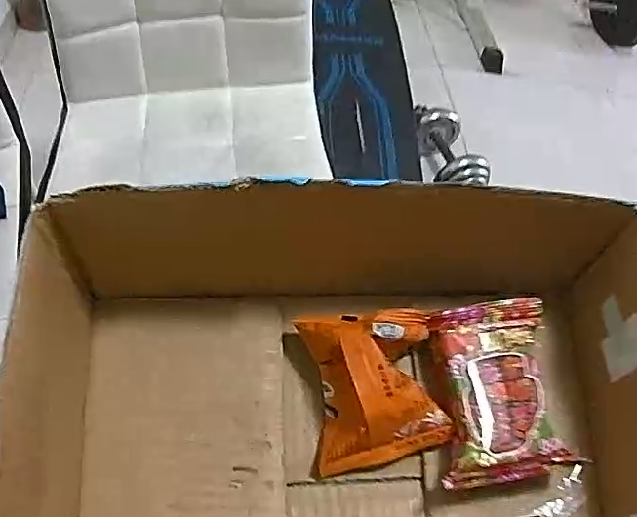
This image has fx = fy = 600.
distant one of the surface at (x=403, y=2), the surface at (x=402, y=497): the surface at (x=403, y=2)
the surface at (x=346, y=405) distance from viewpoint: 322 mm
Distance (the surface at (x=346, y=405), the surface at (x=449, y=381)): 60 mm
farther item, the surface at (x=113, y=87) vs the surface at (x=449, y=381): the surface at (x=113, y=87)
